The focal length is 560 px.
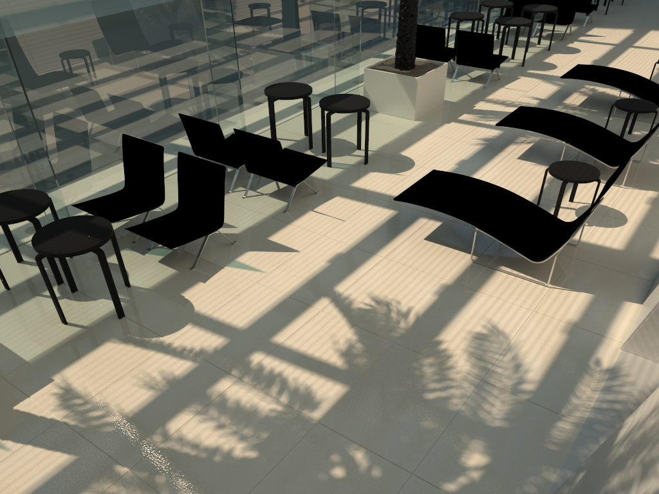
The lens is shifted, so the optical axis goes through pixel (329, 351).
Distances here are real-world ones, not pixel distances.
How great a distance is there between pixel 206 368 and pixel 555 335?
3.07 m

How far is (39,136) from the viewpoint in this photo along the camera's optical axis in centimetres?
553

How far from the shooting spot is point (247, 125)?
846 centimetres

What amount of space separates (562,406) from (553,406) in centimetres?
6

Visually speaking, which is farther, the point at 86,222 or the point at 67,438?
the point at 86,222

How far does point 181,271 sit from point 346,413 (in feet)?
8.60

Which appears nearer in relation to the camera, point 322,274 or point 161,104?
point 322,274

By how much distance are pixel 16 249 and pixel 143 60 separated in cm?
271

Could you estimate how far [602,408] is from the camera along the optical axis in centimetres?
434

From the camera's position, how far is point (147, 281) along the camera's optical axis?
574cm

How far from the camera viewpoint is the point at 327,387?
4552 mm

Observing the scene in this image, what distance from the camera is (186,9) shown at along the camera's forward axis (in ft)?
22.6

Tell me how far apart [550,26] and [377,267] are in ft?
38.3

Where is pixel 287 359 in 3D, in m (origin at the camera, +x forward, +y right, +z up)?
(4.81, -0.36, -0.07)

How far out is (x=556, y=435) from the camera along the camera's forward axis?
4.14 metres

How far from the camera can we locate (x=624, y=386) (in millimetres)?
4501

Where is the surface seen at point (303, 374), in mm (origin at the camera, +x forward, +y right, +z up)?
(4671, -217, -194)

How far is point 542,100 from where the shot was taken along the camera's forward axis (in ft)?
31.8

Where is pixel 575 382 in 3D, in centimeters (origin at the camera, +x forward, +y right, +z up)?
(455, 199, -25)

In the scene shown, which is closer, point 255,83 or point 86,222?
point 86,222

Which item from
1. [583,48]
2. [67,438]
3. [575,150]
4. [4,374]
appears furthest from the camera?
[583,48]

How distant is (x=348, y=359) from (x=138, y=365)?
1795mm

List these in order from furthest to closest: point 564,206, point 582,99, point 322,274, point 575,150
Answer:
point 582,99 → point 575,150 → point 564,206 → point 322,274
